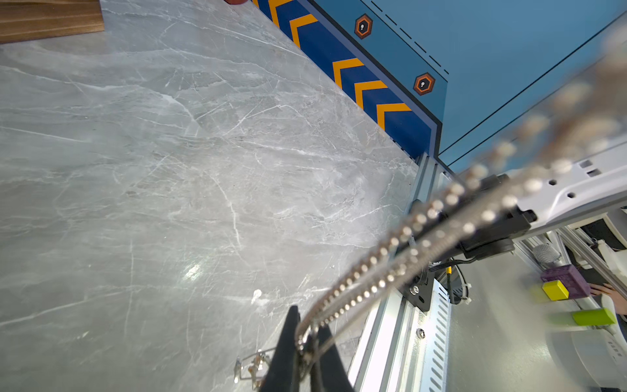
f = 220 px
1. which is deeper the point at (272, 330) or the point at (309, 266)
point at (309, 266)
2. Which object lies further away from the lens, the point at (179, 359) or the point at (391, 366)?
point at (391, 366)
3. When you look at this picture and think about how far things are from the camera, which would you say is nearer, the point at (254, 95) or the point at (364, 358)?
point at (364, 358)
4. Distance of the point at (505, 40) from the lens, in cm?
42.0
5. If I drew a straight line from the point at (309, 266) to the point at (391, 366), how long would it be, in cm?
14.1
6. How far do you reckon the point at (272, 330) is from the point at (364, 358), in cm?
11.2
